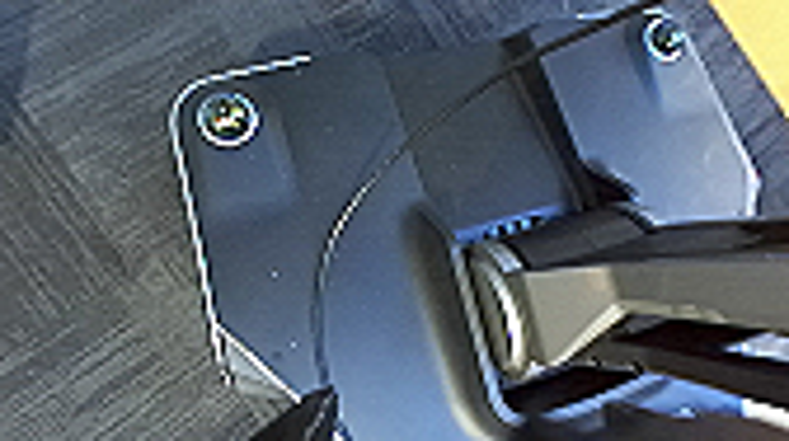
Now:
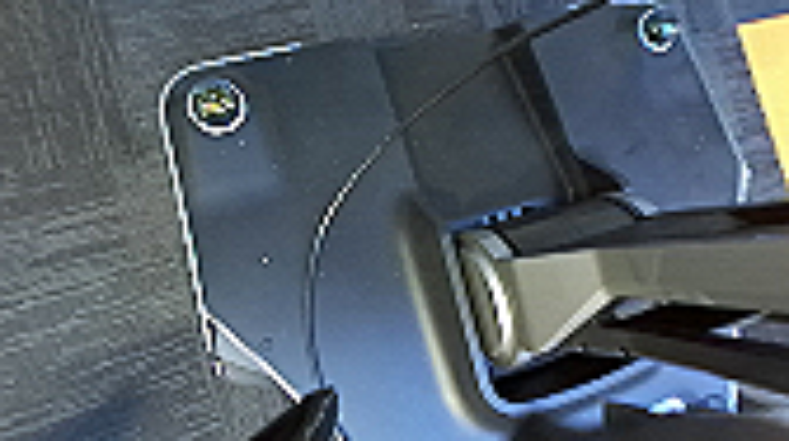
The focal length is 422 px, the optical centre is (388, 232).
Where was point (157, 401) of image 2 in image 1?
out of view
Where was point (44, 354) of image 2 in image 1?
out of view
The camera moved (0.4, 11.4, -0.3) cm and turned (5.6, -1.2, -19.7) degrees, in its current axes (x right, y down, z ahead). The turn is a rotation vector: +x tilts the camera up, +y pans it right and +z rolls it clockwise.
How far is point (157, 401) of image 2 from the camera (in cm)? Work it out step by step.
In image 1: out of view, so can't triangulate
Depth ≈ 61.2 cm
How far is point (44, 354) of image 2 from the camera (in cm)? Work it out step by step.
In image 1: out of view, so can't triangulate
Depth ≈ 58.9 cm
